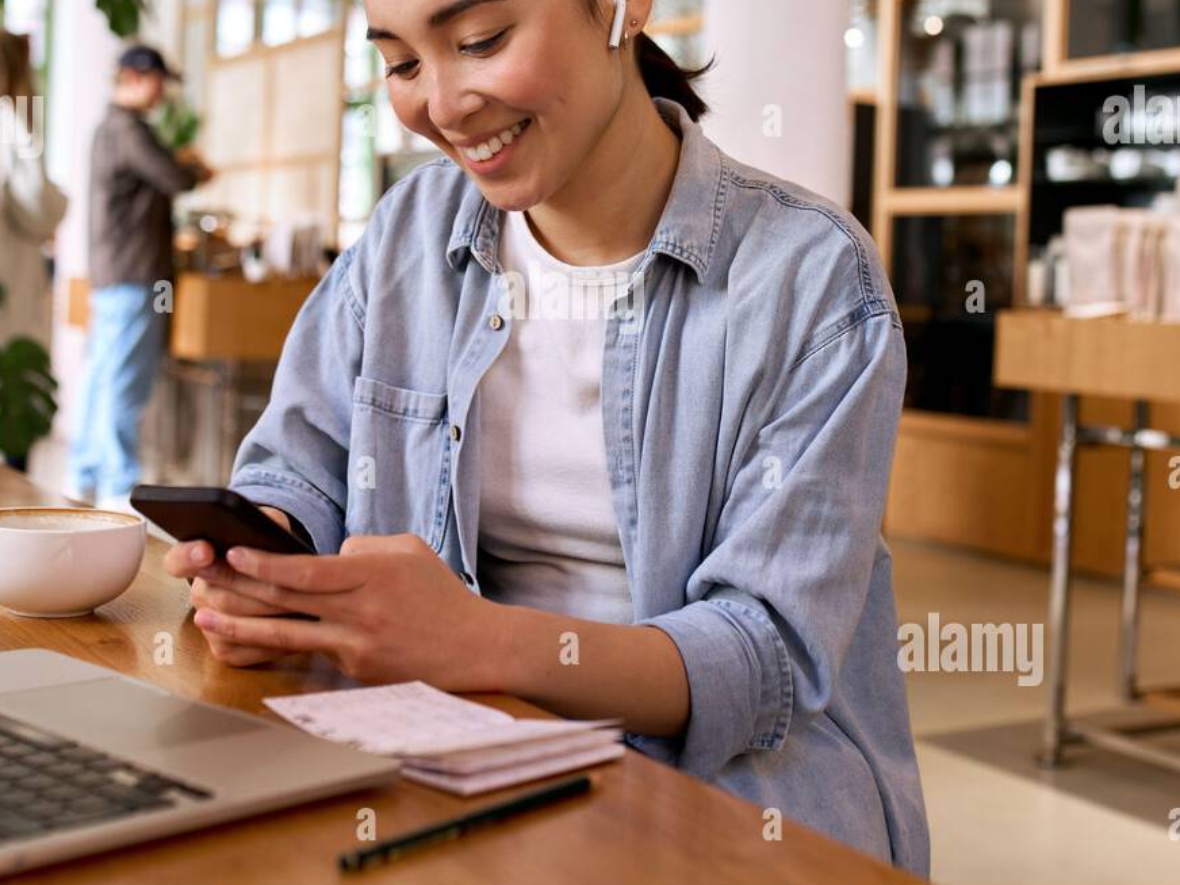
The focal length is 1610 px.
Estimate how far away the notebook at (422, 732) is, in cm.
81.4
